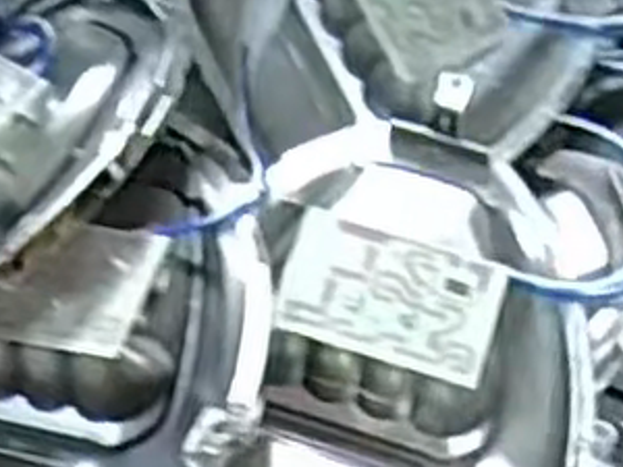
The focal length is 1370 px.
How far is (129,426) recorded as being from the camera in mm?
365

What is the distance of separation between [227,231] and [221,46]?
0.264ft

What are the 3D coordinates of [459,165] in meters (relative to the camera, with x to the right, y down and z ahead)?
(0.046, -0.021, 0.422)

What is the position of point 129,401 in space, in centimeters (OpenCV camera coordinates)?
(-4.9, 4.5, 36.3)

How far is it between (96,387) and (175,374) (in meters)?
0.02

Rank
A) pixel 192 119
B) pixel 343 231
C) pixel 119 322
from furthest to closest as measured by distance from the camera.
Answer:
pixel 192 119 → pixel 343 231 → pixel 119 322

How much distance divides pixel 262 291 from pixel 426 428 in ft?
0.20

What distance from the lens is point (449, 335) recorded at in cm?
38.0

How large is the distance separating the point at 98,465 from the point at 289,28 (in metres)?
0.17

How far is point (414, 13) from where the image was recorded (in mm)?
443

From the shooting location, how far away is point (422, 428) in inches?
15.20

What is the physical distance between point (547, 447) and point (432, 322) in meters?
0.05

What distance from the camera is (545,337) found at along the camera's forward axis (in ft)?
1.31

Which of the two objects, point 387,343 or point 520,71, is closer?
point 387,343

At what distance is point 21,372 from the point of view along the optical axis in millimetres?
367

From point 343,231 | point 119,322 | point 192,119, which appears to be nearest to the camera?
point 119,322

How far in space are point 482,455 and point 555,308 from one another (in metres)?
0.05

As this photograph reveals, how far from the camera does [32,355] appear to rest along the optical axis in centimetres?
36.5

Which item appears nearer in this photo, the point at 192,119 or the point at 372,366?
the point at 372,366

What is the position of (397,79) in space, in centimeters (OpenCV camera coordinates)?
(2.7, -4.9, 43.8)

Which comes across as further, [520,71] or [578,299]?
[520,71]

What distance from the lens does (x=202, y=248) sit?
39.2cm

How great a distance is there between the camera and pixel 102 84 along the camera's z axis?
1.271 feet
